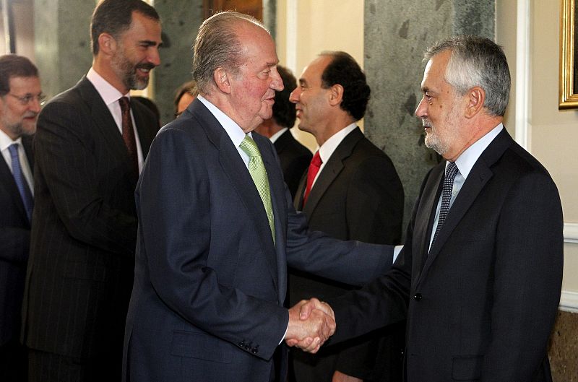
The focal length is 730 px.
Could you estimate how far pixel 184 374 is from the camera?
2.27 metres

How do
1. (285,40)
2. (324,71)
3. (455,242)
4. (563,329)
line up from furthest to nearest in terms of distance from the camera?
(285,40) > (324,71) > (563,329) > (455,242)

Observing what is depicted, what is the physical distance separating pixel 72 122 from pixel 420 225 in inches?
63.5

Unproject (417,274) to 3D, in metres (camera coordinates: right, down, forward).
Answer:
(0.43, 0.28, 2.44)

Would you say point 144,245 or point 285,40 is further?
point 285,40

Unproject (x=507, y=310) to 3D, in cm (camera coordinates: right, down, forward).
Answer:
(63, 34, 210)

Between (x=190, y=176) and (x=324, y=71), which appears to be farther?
(x=324, y=71)

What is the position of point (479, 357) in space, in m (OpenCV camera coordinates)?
(0.57, 0.50, 2.19)

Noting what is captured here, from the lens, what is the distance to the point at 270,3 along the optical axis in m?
5.15

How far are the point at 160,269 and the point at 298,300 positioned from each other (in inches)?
55.8

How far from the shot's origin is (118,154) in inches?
129

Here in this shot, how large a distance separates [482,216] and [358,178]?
1.25m

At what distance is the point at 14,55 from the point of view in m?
4.38

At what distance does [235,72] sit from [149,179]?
1.61 ft

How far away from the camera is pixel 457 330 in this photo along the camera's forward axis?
2.22m

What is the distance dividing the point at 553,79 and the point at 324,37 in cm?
195

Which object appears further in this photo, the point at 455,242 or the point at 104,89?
the point at 104,89

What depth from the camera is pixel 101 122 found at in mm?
3279

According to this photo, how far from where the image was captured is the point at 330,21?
15.6ft

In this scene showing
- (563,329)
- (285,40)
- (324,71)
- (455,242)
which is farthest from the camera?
(285,40)

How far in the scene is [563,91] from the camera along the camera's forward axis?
3.06 meters

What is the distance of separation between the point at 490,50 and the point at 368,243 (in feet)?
3.59

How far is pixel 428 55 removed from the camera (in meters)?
2.54
